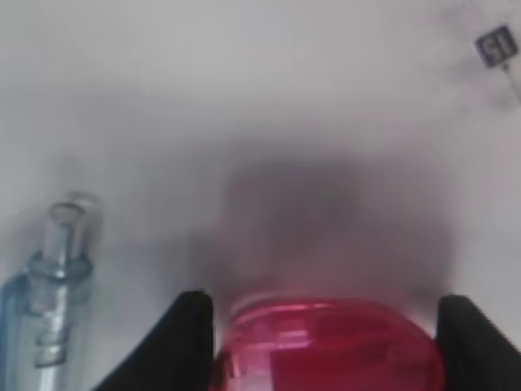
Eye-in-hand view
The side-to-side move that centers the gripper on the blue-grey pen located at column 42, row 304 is 4.9 cm to the left.
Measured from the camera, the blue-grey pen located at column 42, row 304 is 11.3 cm away.
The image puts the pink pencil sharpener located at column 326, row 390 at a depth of 9.4 cm.
